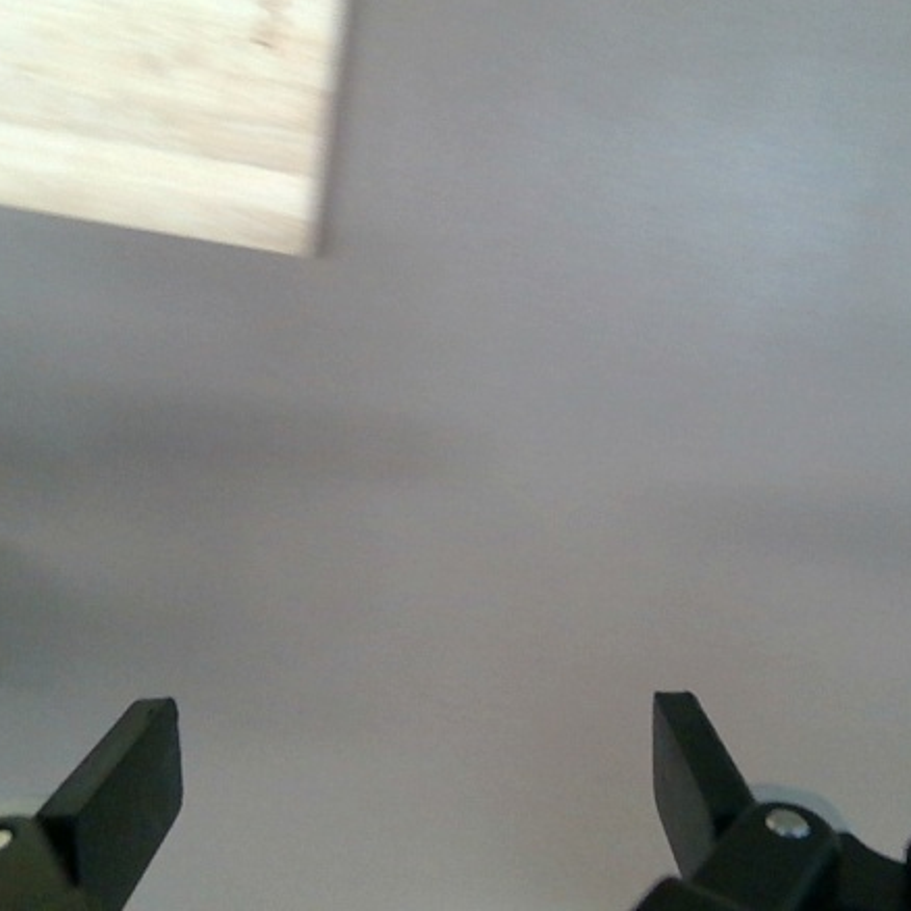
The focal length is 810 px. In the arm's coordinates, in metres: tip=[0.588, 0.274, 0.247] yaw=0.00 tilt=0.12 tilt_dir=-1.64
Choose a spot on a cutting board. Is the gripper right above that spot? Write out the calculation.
Cutting board: pixel (129, 67)
Spot straight below the gripper: (447, 422)
Gap right in the image ~ -0.137 m
Gap up in the image ~ 0.164 m
Image right, in the arm's axes = (cos(yaw), sin(yaw)) = (cos(0.00), sin(0.00)) = (1.000, 0.000)
Image up, in the arm's axes = (-sin(yaw), cos(yaw)) = (0.000, 1.000)
Move = gap right * image right + gap up * image up = -0.137 * (1.000, 0.000) + 0.164 * (0.000, 1.000) = (-0.137, 0.164) m
New position = tip + move = (0.588, 0.274) + (-0.137, 0.164) = (0.451, 0.438) m
Length of the move = sqrt((-0.137)**2 + 0.164**2) = 0.214 m
Lined up (within 0.02 m)? 0.214 >= 0.02, so no
